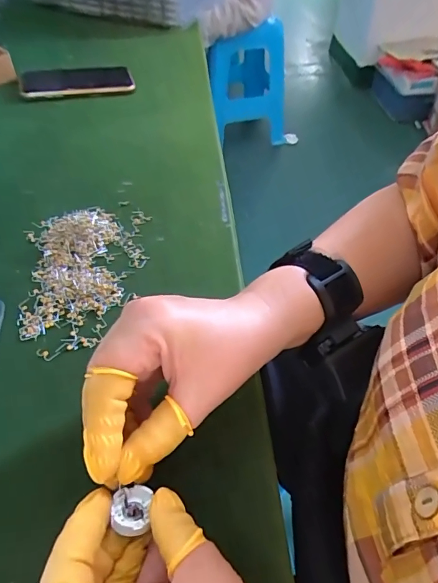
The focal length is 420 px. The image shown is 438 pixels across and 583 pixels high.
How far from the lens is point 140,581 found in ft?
0.63

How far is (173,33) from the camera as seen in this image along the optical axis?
80.9 centimetres

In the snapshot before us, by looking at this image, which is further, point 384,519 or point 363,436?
point 363,436

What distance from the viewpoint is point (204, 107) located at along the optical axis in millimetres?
1109

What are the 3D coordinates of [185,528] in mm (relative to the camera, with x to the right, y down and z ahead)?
(-14, 103, 184)

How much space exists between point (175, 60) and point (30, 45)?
291mm

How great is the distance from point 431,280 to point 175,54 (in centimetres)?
80.7

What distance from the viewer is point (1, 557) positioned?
0.22 m

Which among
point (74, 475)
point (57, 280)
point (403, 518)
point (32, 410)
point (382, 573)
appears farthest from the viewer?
point (57, 280)

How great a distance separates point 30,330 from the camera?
0.31m

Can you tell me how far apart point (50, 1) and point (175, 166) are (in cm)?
48.1

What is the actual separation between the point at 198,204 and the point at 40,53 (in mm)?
631

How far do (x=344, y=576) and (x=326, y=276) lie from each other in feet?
0.71

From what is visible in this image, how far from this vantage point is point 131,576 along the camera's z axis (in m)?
0.20

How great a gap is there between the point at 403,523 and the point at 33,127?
21.32 inches

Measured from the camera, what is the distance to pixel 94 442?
191 mm

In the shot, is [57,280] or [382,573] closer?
[382,573]

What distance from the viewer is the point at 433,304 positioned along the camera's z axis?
21.6 centimetres

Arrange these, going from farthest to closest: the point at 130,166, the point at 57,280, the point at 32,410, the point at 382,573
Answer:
the point at 130,166 > the point at 57,280 > the point at 32,410 > the point at 382,573

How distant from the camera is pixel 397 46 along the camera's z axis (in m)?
2.25

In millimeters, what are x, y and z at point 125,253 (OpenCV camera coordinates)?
(-83, -34, 377)

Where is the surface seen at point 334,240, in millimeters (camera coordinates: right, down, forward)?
(78, -34, 286)

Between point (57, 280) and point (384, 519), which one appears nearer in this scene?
point (384, 519)
